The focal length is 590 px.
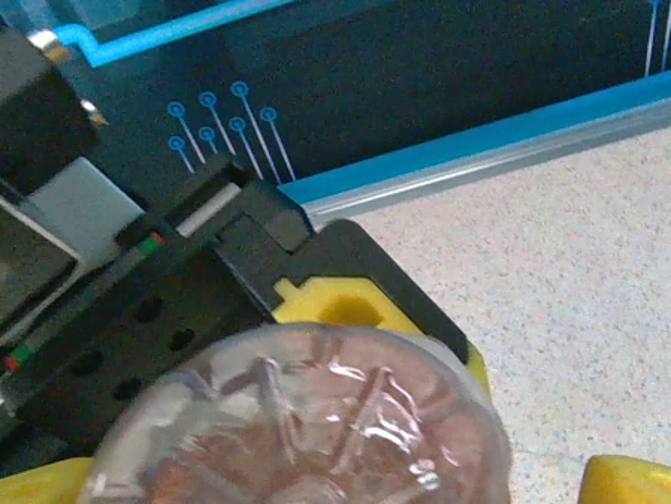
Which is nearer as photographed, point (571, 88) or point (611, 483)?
point (611, 483)

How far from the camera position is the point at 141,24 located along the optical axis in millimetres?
570

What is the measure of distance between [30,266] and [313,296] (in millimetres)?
50

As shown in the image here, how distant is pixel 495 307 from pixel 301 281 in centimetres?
42.3

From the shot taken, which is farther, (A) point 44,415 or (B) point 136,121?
(B) point 136,121

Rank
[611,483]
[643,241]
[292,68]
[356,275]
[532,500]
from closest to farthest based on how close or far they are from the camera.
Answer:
[611,483] → [356,275] → [532,500] → [643,241] → [292,68]

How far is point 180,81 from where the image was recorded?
614 millimetres

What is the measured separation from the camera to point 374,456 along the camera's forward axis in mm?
78

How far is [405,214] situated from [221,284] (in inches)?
19.54

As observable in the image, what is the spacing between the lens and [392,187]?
688mm

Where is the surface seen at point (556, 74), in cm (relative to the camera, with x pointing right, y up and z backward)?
(25.0, 20.1, -66.3)

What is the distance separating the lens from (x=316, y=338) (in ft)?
0.269

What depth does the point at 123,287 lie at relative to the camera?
12.2 centimetres

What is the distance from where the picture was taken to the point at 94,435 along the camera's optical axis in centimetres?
13.3

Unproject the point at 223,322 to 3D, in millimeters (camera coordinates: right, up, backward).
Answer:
(-27, -17, -141)

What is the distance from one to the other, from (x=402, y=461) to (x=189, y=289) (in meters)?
0.067

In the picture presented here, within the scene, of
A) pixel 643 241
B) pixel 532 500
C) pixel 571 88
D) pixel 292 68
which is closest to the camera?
pixel 532 500

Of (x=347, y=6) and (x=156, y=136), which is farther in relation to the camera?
(x=156, y=136)

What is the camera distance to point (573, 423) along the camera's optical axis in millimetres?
425

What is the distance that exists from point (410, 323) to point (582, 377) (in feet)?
1.266

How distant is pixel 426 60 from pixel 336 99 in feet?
0.344

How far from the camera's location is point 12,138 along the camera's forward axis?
0.260ft

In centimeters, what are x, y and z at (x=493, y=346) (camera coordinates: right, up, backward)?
(13.2, -7.9, -48.5)
